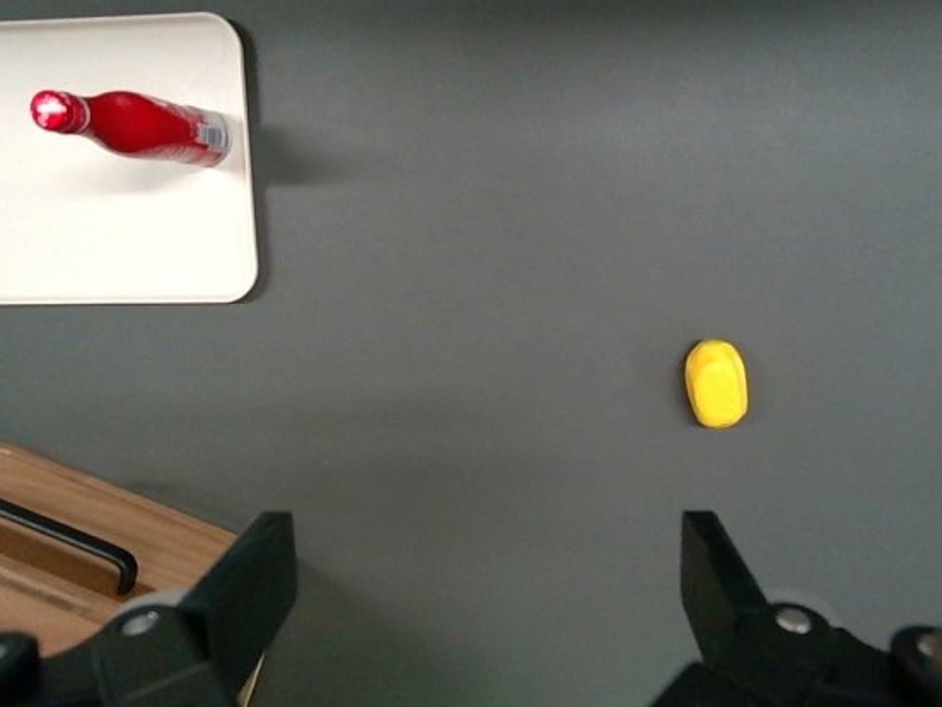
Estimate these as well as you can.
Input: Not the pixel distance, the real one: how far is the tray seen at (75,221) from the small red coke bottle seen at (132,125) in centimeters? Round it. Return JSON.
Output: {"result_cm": 21}
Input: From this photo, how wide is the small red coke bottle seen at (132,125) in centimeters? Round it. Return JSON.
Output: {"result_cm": 5}
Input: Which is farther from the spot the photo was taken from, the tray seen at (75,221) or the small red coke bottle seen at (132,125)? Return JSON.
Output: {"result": "tray"}
